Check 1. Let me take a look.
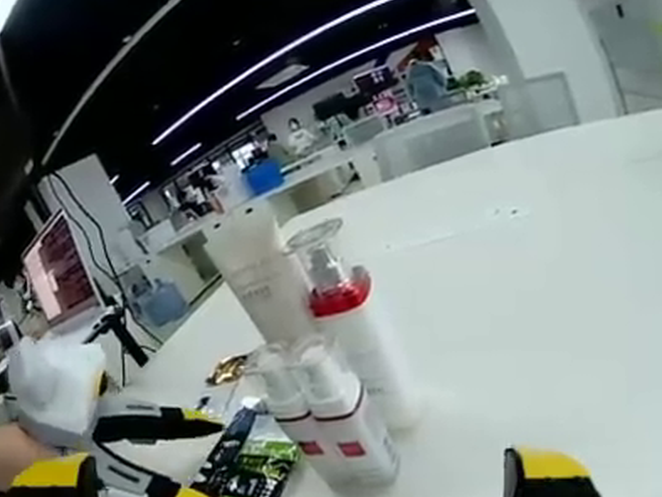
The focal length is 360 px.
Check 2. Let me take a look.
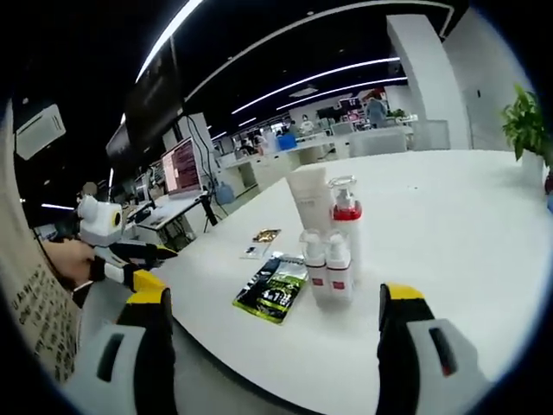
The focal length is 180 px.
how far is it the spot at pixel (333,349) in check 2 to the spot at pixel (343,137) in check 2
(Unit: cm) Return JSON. {"value_cm": 255.1}
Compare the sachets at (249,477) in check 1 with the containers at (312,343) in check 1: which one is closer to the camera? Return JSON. {"value": "containers"}
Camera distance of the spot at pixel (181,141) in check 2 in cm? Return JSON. {"value_cm": 65.7}
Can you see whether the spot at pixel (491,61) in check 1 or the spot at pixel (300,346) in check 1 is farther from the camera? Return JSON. {"value": "spot at pixel (491,61) in check 1"}
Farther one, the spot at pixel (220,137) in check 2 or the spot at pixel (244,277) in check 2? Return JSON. {"value": "spot at pixel (220,137) in check 2"}
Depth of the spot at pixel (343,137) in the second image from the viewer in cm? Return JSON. {"value_cm": 226.5}
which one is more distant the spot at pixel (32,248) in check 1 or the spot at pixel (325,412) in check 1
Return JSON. {"value": "spot at pixel (32,248) in check 1"}
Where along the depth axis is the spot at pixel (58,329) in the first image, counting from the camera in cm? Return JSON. {"value_cm": 66.6}
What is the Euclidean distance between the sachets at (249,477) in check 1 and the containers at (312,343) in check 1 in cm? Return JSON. {"value_cm": 16.2}
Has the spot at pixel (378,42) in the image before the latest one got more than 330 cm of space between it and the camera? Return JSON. {"value": true}
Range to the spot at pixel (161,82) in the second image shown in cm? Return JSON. {"value_cm": 43.9}
